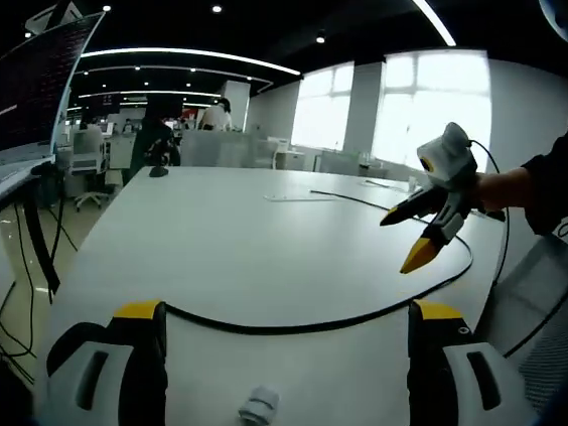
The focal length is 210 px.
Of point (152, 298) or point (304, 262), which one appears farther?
point (304, 262)

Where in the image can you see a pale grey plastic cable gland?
(260, 407)

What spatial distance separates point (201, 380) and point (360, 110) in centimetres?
370.3

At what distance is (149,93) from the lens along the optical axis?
4.914 m

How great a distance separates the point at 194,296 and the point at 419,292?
0.318 meters

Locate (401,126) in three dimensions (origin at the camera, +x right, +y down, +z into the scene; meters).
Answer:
(1.653, -1.217, 2.498)

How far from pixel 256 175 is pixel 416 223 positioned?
73.1 cm

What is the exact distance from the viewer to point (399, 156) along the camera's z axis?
2.591m

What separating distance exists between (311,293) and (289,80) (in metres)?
5.913

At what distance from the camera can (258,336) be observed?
7.19 inches

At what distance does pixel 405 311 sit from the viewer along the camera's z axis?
227mm

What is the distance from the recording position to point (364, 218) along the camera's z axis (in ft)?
1.948

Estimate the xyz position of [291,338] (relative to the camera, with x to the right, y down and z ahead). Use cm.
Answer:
(0.7, 12.5, 18.5)

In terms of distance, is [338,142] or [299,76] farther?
[299,76]

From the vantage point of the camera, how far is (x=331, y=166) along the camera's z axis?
297.0 cm

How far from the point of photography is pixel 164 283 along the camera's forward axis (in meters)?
0.227

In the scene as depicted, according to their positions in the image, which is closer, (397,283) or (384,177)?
(397,283)

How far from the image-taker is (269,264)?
1.025 ft
